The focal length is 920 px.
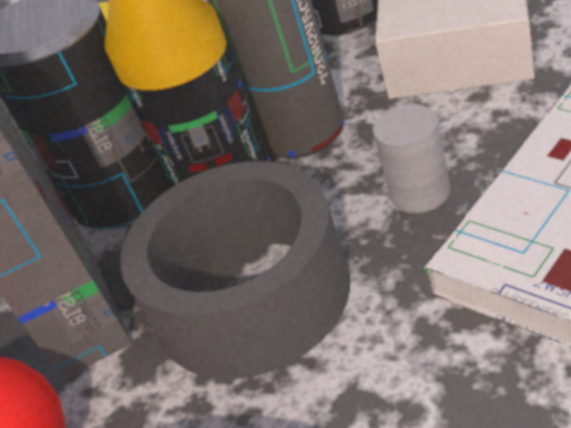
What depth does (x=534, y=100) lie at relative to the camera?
530 mm

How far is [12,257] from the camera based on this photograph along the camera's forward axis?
41.9 centimetres

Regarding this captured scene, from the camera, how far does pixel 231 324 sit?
0.411 metres

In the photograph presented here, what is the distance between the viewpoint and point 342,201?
1.675 feet

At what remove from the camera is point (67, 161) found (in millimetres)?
507

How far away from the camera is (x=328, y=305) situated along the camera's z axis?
0.437 m

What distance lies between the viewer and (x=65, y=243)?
425 millimetres

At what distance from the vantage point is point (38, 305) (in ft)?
1.438

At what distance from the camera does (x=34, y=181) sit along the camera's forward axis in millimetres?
416
